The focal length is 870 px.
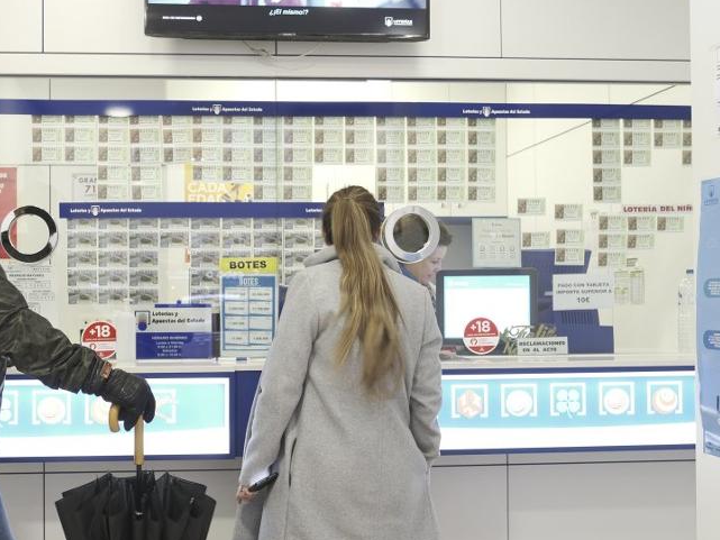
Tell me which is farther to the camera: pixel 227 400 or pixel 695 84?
pixel 227 400

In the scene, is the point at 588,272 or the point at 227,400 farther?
the point at 588,272

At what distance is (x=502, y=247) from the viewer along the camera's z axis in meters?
3.74

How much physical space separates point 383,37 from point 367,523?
1.93 metres

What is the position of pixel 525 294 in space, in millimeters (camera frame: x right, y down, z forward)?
(660, 102, 3696)

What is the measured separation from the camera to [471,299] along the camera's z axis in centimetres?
362

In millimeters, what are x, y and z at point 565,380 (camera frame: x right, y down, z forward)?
(787, 431, 3551)

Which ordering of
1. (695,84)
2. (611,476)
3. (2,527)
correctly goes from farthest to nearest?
(611,476) > (2,527) > (695,84)

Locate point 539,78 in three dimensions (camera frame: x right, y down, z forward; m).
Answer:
(0.73, -0.79, 3.74)

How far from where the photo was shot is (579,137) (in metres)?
3.84

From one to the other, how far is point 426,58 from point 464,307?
1.02m

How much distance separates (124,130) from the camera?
3.40m

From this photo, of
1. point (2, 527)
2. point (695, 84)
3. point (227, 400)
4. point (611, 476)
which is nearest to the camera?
point (695, 84)

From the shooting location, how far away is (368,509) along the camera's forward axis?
244 cm

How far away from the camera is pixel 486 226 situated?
3729mm

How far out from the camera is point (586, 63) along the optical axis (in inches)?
150

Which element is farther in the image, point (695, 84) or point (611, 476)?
point (611, 476)

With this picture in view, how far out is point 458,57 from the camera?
12.0ft

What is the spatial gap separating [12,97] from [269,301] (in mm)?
1313

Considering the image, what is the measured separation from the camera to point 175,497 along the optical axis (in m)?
2.14

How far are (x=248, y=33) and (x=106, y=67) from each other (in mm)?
579

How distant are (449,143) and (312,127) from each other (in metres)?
0.58

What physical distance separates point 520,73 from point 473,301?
3.16 feet
